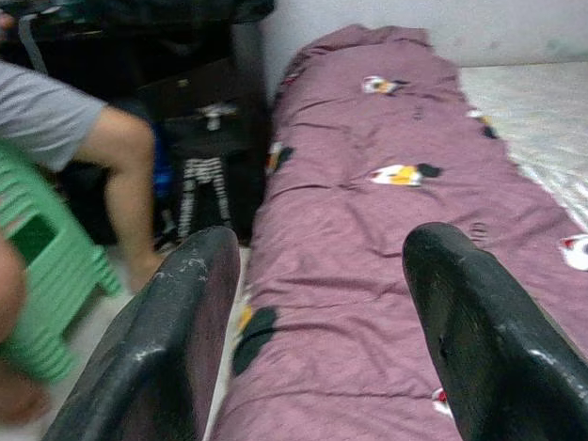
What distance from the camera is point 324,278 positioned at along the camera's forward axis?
20.76 inches

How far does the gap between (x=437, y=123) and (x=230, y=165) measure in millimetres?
568

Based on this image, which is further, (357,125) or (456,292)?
(357,125)

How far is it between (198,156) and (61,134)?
0.35 meters

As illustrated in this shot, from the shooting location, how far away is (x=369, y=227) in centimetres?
61.2

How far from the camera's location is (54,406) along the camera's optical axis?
849 mm

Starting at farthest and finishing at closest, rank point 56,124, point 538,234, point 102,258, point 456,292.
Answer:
point 102,258, point 56,124, point 538,234, point 456,292

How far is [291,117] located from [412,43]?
0.50 meters

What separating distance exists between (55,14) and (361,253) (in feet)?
3.44

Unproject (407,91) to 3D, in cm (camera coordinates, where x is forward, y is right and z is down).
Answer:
(105.5, 31.3, -35.4)

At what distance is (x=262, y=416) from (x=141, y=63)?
3.126 feet

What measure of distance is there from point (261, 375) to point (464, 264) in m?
0.41

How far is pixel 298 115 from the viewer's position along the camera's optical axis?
989mm

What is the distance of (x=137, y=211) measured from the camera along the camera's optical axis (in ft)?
3.15

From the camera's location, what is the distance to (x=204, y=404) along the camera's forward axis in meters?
0.07

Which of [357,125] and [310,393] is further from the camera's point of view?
[357,125]

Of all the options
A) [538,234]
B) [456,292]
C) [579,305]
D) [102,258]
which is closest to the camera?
[456,292]

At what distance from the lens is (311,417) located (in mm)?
383

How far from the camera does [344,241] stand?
594 mm

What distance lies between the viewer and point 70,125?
0.82m

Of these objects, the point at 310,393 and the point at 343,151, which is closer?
the point at 310,393

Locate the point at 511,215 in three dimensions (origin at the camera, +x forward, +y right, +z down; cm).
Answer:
(60.1, 34.2, -0.7)

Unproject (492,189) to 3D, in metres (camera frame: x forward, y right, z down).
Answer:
(0.660, 0.343, -0.053)
